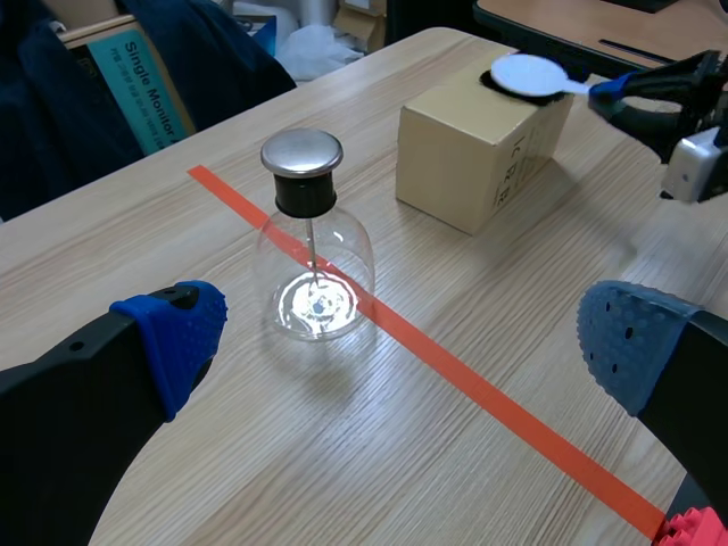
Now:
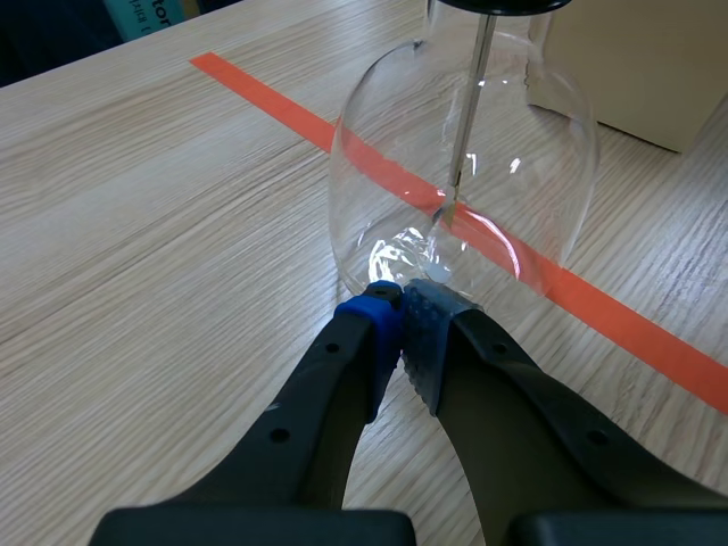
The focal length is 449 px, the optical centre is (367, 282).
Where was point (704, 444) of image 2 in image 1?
[430, 389]
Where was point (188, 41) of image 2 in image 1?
[186, 156]
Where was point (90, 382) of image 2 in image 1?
hidden
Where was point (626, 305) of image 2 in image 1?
[413, 324]
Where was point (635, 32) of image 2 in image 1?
[437, 171]
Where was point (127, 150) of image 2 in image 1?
[150, 236]
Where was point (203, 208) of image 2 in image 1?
[194, 273]
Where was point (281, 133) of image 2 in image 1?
[241, 224]
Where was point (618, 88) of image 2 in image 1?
[436, 197]
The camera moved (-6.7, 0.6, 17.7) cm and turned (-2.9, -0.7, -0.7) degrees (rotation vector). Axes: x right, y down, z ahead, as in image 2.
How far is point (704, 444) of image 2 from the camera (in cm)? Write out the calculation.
Same point in image 1: (430, 389)
Lens distortion: small
With the camera's turn undone = (430, 389) rotated by (2.9, 0.7, 0.7) degrees = (434, 366)
Parallax in x = 434 − 704 = -270 px
Pixels from centre = 434 − 367 = 67 px
Depth = (focal length × move right − pixels from centre × move ahead) / parallax = (449 × (-6.7) − 67 × 17.7) / (-270) = (-3008.3 − 1185.9) / (-270) = -4194.2 / (-270) = 15.5 cm
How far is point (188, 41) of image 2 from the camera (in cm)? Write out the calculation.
Same point in image 1: (186, 156)
Lens distortion: small
With the camera's turn undone = (186, 156) rotated by (2.9, 0.7, 0.7) degrees = (191, 130)
Parallax in y = 130 − 41 = 89 px
Pixels from centre = 130 − 282 = -152 px
Depth = (focal length × move down − pixels from centre × move ahead) / parallax = (449 × 0.6 − (-152) × 17.7) / 89 = (269.4 − (-2690.4)) / 89 = 2959.8 / 89 = 33.3 cm
